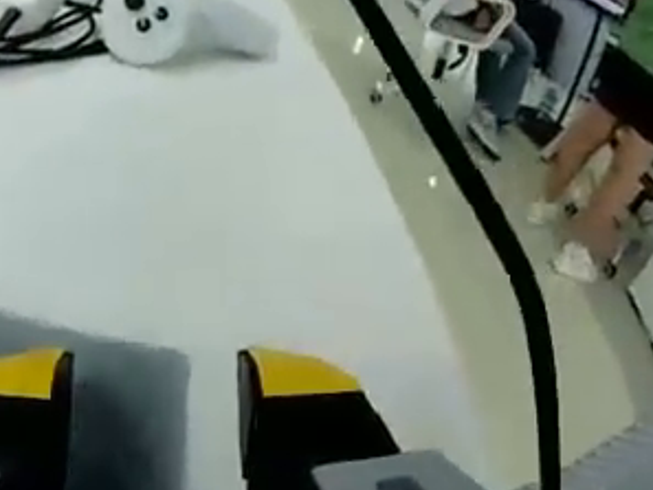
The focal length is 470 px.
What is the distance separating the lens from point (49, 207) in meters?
0.175

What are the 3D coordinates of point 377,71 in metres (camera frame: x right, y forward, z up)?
(0.318, 2.493, 0.941)

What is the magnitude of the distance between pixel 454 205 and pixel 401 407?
1.719 metres

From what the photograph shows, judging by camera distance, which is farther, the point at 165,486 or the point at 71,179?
the point at 71,179

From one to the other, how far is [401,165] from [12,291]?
1.822 m

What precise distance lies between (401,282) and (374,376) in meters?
0.054

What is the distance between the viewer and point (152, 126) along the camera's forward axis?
241 millimetres

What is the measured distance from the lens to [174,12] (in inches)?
10.92

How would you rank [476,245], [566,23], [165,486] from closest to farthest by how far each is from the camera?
[165,486], [476,245], [566,23]

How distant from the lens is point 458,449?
163 millimetres

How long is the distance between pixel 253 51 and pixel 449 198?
5.209 feet

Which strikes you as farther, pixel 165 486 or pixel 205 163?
pixel 205 163

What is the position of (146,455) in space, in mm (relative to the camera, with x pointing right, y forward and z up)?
(-49, 126, -67)

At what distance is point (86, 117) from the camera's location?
8.96 inches

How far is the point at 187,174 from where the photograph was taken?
0.729ft

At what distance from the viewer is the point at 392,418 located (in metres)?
0.166

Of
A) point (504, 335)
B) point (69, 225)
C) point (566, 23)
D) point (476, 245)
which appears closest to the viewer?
point (69, 225)

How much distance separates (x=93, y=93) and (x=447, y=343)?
0.794 ft

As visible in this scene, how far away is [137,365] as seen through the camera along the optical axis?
145 mm

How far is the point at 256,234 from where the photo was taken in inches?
8.23

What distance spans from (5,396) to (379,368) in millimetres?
134

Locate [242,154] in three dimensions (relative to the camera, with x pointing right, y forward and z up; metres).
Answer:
(-0.046, 0.248, 0.049)

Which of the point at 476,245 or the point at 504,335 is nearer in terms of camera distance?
the point at 504,335
